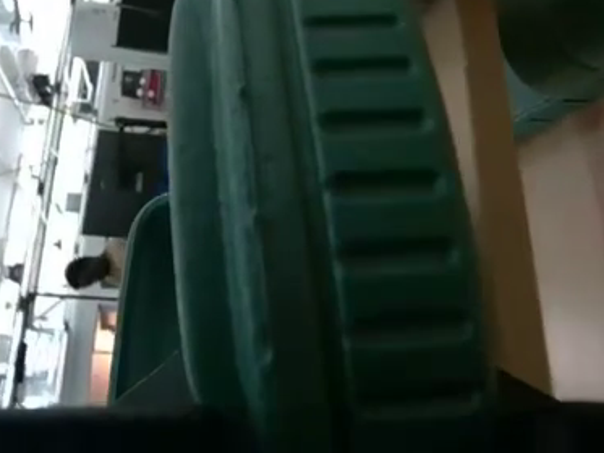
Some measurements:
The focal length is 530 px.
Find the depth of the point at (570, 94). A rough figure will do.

1 foot.

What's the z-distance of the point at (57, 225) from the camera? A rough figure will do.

14 feet.

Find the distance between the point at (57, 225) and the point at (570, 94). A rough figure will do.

15 feet.

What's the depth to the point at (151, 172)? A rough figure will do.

10 feet.

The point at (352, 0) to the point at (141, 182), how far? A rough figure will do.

11 feet.

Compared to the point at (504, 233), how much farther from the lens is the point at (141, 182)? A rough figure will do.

10 feet.

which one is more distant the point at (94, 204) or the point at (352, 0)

The point at (94, 204).

